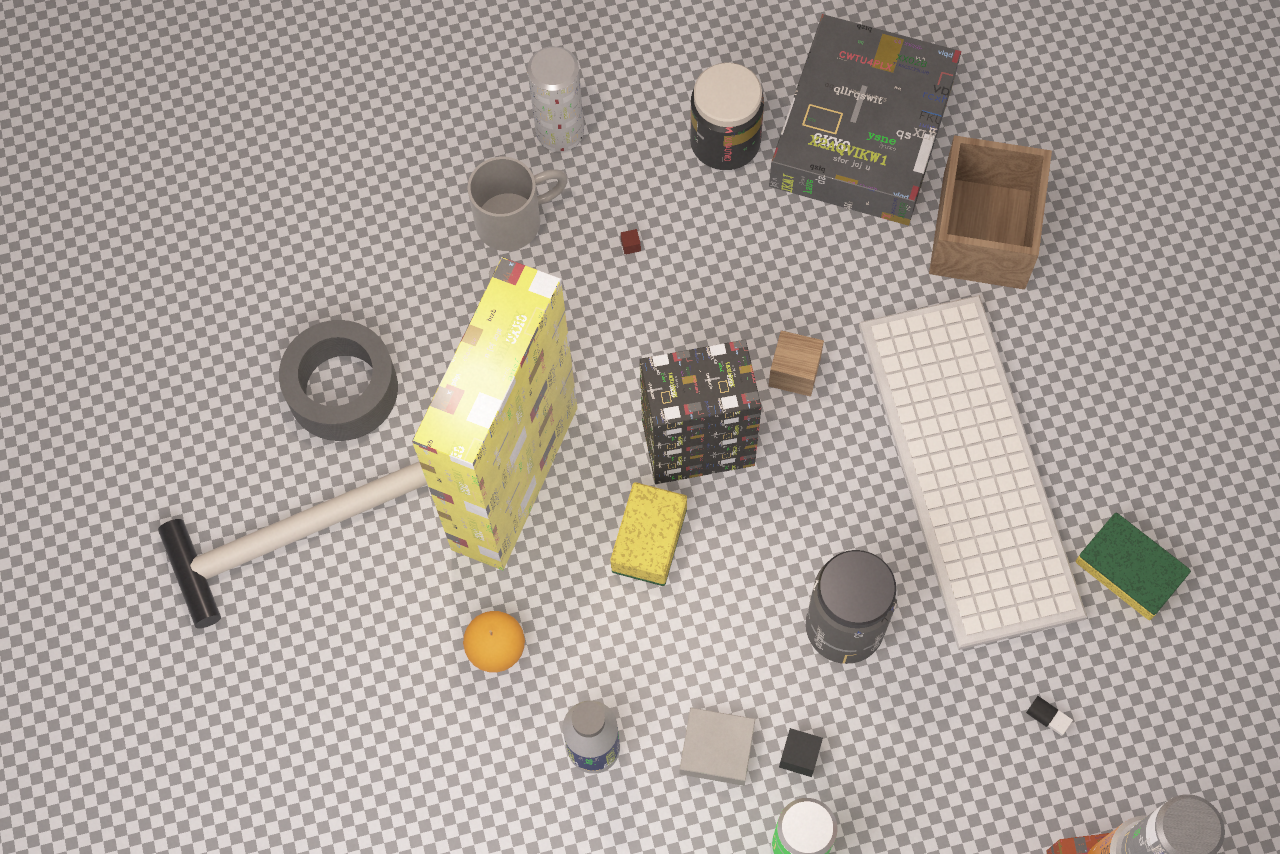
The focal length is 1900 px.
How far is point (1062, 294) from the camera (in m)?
2.00
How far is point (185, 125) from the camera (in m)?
2.09
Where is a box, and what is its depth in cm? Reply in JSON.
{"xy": [499, 413], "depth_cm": 163.9}
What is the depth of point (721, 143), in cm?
200.3
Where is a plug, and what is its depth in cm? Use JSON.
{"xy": [1049, 716], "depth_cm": 182.5}
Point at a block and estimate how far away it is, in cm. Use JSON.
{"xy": [630, 241], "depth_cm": 201.3}
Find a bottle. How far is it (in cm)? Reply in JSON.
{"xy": [591, 736], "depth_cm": 171.9}
